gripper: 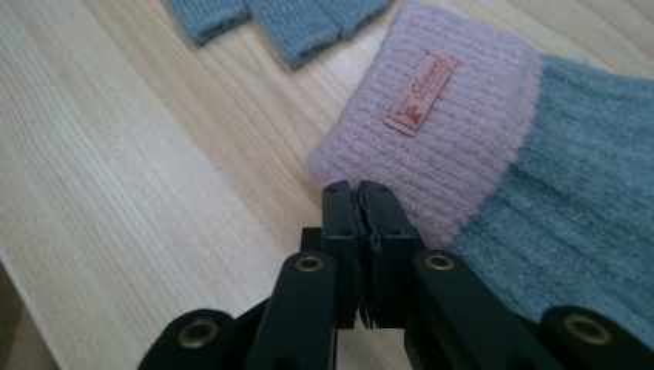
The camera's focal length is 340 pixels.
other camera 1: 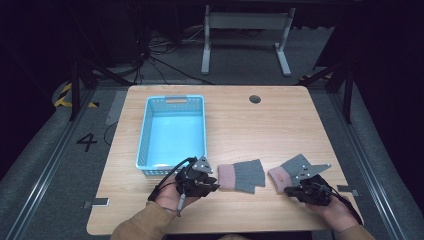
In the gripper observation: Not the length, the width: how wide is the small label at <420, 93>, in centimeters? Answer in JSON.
{"value_cm": 1.2}
